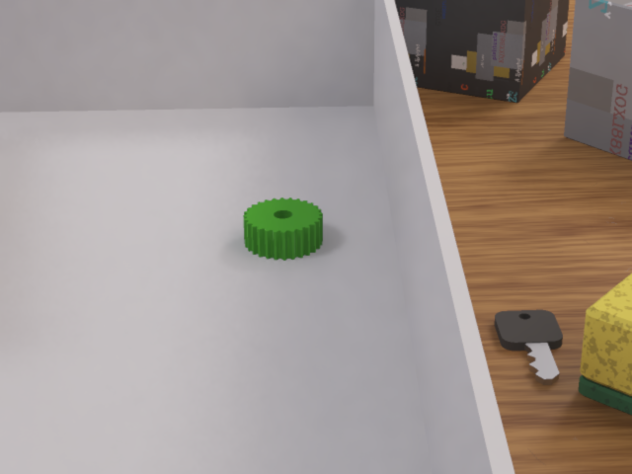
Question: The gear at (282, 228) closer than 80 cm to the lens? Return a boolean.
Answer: True

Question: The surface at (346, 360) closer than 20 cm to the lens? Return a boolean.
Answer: False

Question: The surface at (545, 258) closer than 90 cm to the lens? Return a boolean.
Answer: True

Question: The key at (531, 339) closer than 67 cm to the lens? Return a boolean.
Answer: True

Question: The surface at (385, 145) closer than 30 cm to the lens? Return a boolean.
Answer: False

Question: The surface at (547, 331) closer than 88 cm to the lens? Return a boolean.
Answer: True

